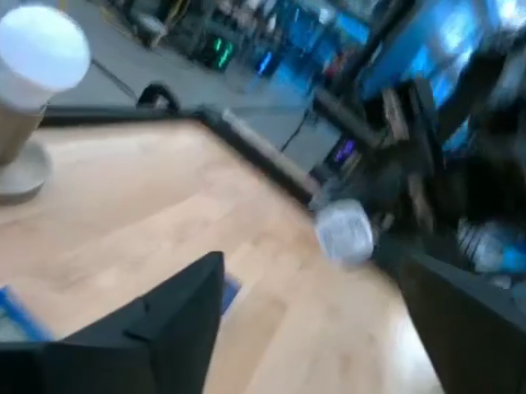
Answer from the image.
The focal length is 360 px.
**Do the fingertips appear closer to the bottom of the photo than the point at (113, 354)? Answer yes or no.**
no

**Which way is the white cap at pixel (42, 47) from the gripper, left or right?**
left

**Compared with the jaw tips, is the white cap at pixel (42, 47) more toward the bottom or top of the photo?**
top

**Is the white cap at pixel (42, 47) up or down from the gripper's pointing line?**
up

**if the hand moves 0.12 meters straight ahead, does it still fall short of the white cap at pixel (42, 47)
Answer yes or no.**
yes

